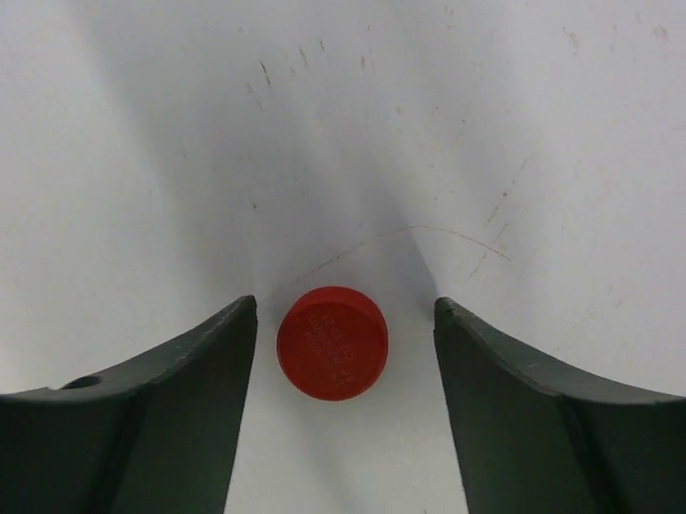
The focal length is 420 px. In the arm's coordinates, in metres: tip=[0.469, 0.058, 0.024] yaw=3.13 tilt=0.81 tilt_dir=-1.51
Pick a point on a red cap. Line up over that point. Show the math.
Red cap: pixel (332, 342)
Spot straight below the gripper: (344, 306)
Error right in the image ≈ -0.003 m
Error up in the image ≈ -0.011 m
Image right, in the arm's axes = (cos(yaw), sin(yaw)) = (cos(3.13), sin(3.13)) = (-1.000, 0.012)
Image up, in the arm's axes = (-sin(yaw), cos(yaw)) = (-0.012, -1.000)
Move = error right · image right + error up · image up = -0.003 · (-1.000, 0.012) + (-0.011) · (-0.012, -1.000) = (0.003, 0.011) m
New position = tip + move = (0.469, 0.058) + (0.003, 0.011) = (0.472, 0.069) m
Length of the move = √(0.003² + 0.011²) = 0.011 m
Lined up already (within 0.02 m)? 0.011 < 0.02, so yes
